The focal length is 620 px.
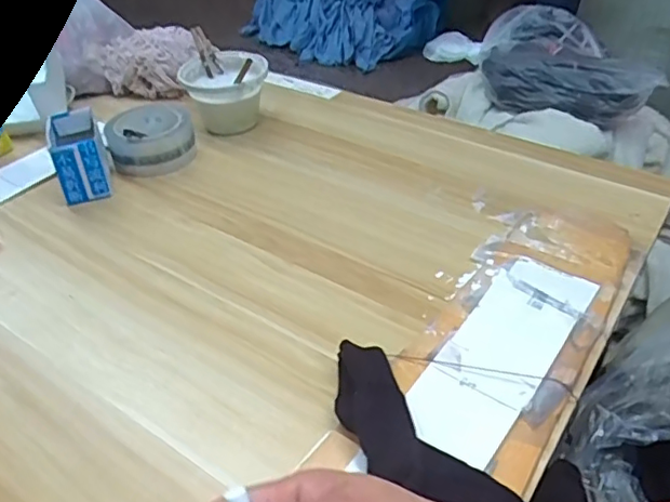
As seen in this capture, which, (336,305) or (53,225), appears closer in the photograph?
(336,305)

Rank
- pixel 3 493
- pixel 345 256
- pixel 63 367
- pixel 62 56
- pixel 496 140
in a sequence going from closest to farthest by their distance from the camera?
pixel 3 493
pixel 63 367
pixel 345 256
pixel 496 140
pixel 62 56

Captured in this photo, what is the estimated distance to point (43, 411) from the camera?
0.479m

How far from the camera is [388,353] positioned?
0.505m

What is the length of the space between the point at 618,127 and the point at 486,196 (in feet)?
1.786

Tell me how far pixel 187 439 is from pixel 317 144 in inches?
16.85

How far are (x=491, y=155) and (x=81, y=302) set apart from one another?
47.7 cm

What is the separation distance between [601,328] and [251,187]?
39.6 cm

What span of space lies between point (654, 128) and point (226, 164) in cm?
84.1

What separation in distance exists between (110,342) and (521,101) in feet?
2.657

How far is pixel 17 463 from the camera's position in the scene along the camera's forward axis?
1.459 feet

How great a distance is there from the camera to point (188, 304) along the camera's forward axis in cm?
56.4

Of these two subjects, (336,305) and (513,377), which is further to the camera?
(336,305)

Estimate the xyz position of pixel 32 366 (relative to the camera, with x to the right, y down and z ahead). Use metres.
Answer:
(-0.249, 0.095, 0.514)

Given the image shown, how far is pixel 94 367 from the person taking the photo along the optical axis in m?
0.511

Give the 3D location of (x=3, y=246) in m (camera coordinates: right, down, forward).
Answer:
(-0.340, -0.005, 0.637)

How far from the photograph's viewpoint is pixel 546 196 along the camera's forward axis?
2.207 ft

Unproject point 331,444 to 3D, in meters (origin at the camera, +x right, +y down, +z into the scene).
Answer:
(-0.003, 0.137, 0.442)

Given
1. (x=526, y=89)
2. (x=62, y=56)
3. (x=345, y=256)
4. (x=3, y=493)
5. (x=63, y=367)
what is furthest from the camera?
(x=526, y=89)

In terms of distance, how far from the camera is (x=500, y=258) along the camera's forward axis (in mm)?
591

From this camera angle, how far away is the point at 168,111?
0.774 m

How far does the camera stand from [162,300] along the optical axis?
570mm

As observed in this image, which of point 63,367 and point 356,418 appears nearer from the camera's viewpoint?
point 356,418
